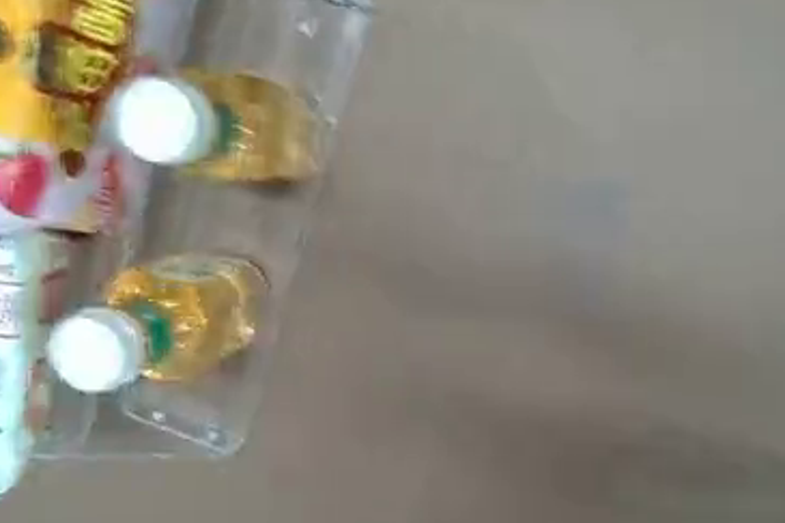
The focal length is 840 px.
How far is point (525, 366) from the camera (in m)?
0.547
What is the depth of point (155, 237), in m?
0.560
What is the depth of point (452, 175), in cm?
53.1
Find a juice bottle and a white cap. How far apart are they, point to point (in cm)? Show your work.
Juice bottle: at (177, 317), depth ≈ 45.5 cm
White cap: at (95, 349), depth ≈ 40.5 cm
Offset across the image ≈ 2.7 cm
Depth offset = 45.5 − 40.5 = 5.0 cm
Distance = √(offset across the image² + depth offset²) = √(2.7² + 5.0²) = 5.7 cm
